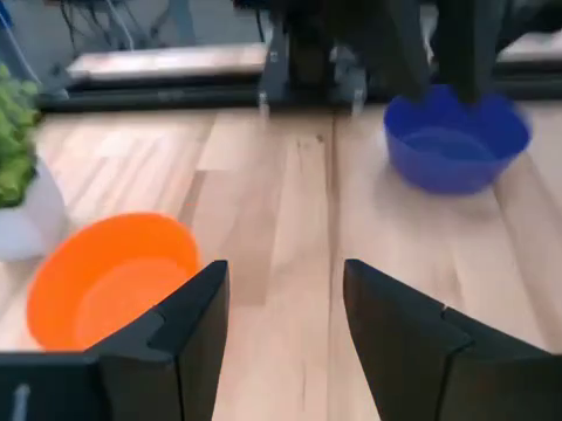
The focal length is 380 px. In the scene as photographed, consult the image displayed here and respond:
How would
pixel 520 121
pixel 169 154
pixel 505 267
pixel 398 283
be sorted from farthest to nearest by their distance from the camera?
pixel 169 154 → pixel 520 121 → pixel 505 267 → pixel 398 283

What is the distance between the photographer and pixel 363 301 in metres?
0.090

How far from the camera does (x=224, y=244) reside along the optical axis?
1.066 ft

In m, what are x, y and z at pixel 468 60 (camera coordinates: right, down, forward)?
(0.078, -0.063, 0.164)

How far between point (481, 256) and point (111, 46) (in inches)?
108.28

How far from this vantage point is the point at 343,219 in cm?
33.8

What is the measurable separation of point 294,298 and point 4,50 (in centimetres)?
288.9

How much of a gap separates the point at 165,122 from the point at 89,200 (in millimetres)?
147

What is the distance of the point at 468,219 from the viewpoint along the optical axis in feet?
1.081

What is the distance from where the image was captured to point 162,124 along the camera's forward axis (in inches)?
18.47

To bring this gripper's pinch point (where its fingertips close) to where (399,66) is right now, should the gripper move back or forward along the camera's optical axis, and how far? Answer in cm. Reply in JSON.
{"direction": "forward", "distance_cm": 5.0}

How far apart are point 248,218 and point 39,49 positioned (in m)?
3.325

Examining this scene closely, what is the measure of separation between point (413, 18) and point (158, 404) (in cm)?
16.3

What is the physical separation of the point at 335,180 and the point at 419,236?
0.316 ft

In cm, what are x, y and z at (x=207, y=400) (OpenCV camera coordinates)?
(-1.5, 4.0, 7.8)

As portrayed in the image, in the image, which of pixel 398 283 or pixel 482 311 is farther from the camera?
pixel 482 311

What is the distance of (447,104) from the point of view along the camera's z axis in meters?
0.385

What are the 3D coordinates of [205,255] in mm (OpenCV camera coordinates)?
(-64, 38, 318)

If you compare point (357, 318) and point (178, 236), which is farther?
point (178, 236)

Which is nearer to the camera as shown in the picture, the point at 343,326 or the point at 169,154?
the point at 343,326

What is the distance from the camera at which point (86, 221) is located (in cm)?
35.5

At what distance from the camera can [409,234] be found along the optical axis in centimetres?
32.2

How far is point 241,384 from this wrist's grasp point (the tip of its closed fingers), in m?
0.164

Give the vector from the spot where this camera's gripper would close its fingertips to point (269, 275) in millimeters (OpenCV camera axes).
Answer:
(-12, 31, 191)

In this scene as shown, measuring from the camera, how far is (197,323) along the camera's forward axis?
68mm

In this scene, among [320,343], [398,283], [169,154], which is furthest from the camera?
[169,154]

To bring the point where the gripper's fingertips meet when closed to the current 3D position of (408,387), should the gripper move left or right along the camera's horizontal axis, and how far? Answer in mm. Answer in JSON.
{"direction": "right", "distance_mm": 21}
